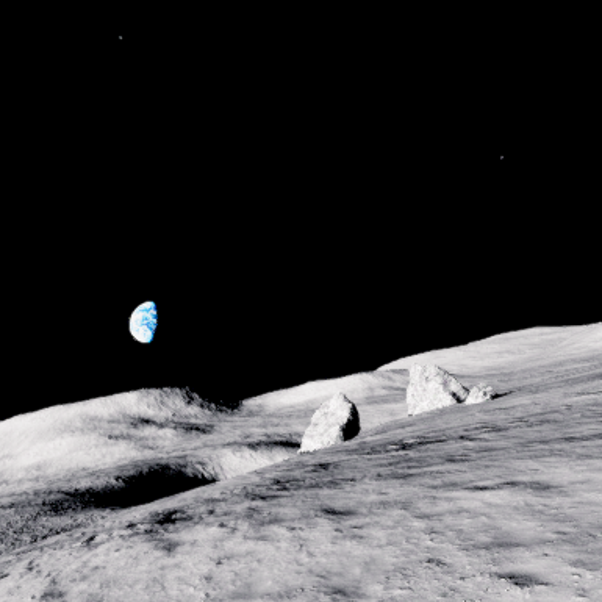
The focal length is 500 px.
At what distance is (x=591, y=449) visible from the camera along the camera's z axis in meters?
12.1

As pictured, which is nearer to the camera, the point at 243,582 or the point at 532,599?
the point at 532,599

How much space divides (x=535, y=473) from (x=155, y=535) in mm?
9895

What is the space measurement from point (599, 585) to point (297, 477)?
42.2 feet

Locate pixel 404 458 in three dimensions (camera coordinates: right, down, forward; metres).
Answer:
(3.25, 5.28, 16.72)

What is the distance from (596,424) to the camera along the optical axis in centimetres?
1498

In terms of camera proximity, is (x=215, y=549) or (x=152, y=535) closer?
(x=215, y=549)

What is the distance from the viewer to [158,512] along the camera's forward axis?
19114mm

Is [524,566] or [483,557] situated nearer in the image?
[524,566]

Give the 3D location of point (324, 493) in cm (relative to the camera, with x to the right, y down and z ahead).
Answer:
(56, 541, 1384)

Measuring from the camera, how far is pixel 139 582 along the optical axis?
9.47 m

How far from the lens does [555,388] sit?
106 feet

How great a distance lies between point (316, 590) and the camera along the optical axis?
7339 millimetres

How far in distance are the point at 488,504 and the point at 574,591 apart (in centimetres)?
376

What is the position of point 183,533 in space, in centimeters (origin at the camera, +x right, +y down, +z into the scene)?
(-316, 625, 1276)

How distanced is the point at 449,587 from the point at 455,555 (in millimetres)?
1002

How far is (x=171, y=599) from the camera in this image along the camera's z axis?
8.12 meters

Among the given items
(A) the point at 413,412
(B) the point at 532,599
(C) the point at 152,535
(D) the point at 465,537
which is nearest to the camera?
(B) the point at 532,599

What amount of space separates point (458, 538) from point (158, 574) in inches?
230

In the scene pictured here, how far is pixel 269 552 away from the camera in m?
9.50

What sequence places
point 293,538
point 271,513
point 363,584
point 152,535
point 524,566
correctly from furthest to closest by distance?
point 152,535
point 271,513
point 293,538
point 363,584
point 524,566

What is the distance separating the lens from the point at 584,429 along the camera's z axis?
14.7 metres

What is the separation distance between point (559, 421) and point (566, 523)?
9.82m
